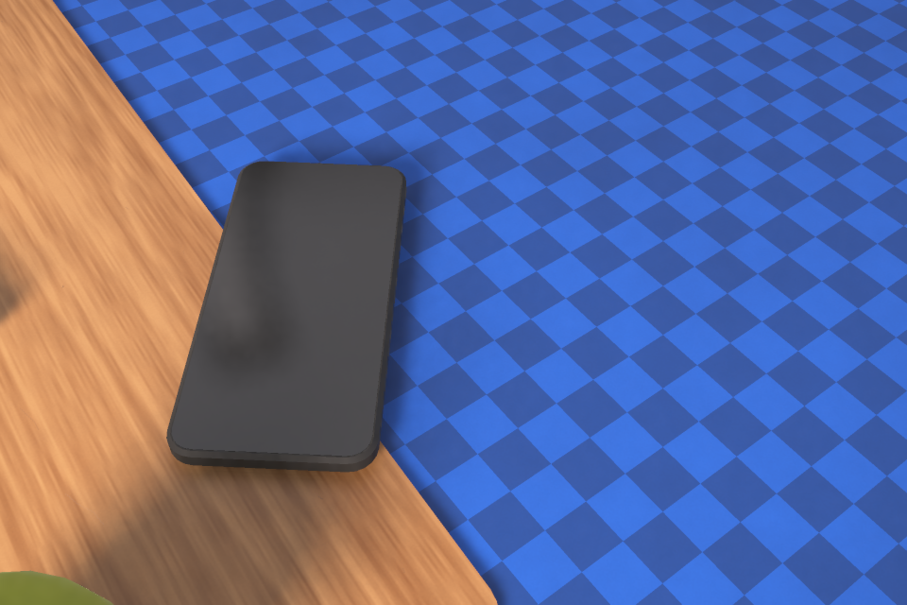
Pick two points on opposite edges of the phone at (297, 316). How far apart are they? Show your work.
Real size ≈ 7.0 cm
Endpoints: (202, 306), (391, 326)
Apparent size = √((391 - 202)² + (326 - 306)²) = 190 px
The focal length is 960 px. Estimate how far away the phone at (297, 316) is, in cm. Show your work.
Distance = focal length × real size / apparent size = 960 × 7.0 / 190 = 35.4 cm
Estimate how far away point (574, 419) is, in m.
0.34
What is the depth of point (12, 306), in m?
0.36
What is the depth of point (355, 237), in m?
0.38
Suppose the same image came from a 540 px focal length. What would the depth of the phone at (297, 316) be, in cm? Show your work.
Distance = focal length × real size / apparent size = 540 × 7.0 / 190 = 19.9 cm
